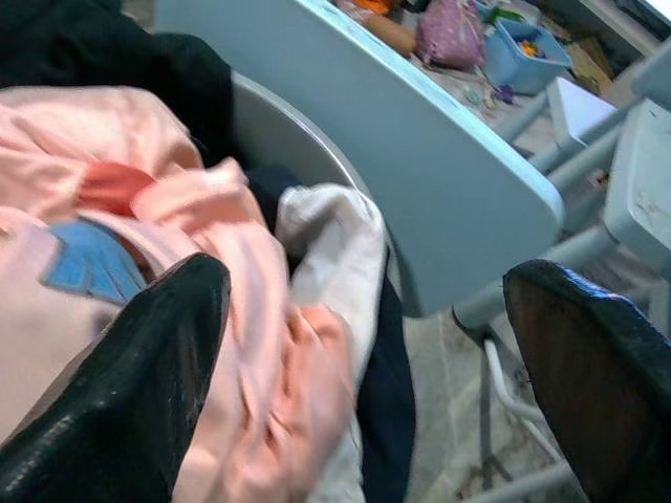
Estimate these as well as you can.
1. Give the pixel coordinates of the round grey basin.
column 307, row 134
